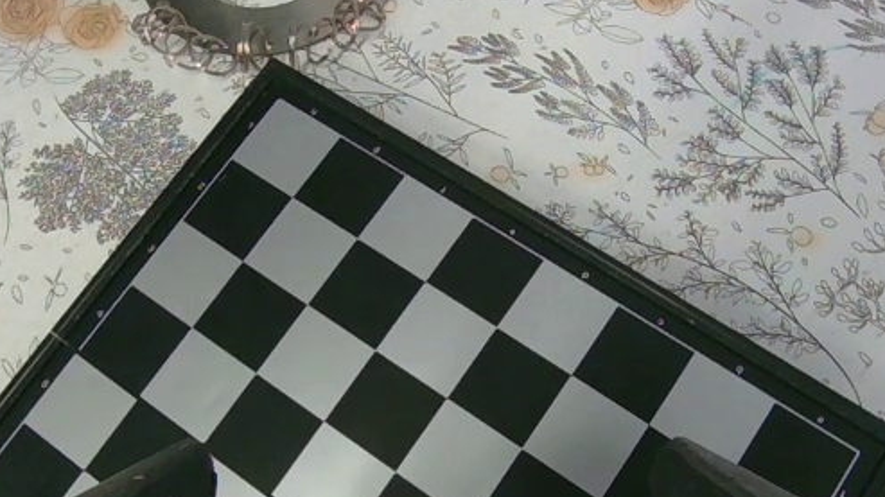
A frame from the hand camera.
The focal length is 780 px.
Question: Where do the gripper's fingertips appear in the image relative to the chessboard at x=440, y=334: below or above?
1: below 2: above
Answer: 1: below

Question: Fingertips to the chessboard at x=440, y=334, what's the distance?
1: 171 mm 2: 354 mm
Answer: 1: 171 mm

